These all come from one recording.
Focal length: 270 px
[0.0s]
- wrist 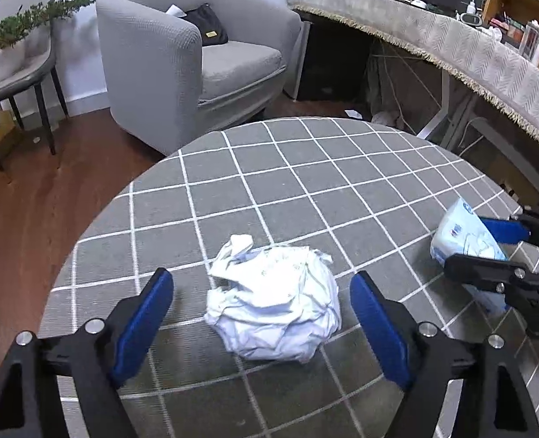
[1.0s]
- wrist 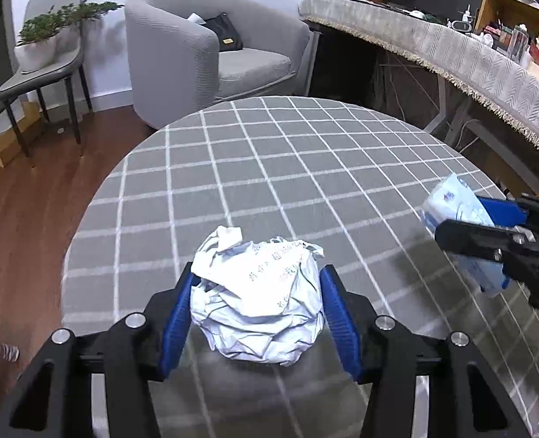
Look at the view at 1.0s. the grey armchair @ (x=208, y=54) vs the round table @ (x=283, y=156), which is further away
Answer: grey armchair
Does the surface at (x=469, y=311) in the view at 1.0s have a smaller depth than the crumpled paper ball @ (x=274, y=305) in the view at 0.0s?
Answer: No.
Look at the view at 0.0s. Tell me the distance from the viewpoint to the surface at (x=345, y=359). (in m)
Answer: 0.122
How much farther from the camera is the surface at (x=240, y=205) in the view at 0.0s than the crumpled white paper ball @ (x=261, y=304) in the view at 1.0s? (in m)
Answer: 0.086
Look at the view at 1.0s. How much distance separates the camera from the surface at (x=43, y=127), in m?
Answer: 1.095
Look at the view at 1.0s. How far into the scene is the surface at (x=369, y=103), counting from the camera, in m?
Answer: 1.629
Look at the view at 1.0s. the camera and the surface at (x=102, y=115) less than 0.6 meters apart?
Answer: No.
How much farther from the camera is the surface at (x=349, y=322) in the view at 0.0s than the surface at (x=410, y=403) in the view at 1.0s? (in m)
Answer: 0.090
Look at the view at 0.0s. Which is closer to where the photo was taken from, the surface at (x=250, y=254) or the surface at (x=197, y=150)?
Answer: surface at (x=250, y=254)
